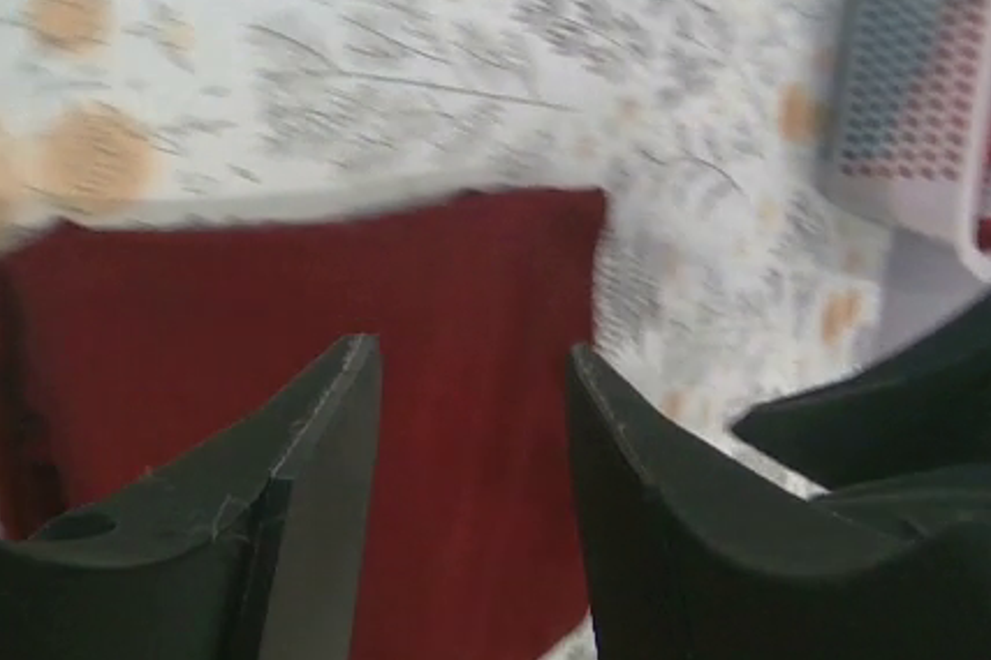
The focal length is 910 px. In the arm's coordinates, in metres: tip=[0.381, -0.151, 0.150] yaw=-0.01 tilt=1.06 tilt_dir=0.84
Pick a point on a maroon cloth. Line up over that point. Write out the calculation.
Maroon cloth: pixel (128, 341)
Going straight down, the gripper lands at: (104, 273)
Offset right in the picture ≈ 0.004 m
Offset up in the picture ≈ -0.018 m
Picture right, in the arm's axes = (cos(yaw), sin(yaw)) = (cos(-0.01), sin(-0.01)) = (1.000, -0.010)
Picture up, in the arm's axes = (-sin(yaw), cos(yaw)) = (0.010, 1.000)
Move = offset right × picture right + offset up × picture up = 0.004 × (1.000, -0.010) + (-0.018) × (0.010, 1.000) = (0.004, -0.018) m
New position = tip + move = (0.381, -0.151) + (0.004, -0.018) = (0.385, -0.169) m
Length of the move = √(0.004² + (-0.018)²) = 0.018 m
Lined up before the move (within 0.02 m)? 0.018 < 0.02, so yes
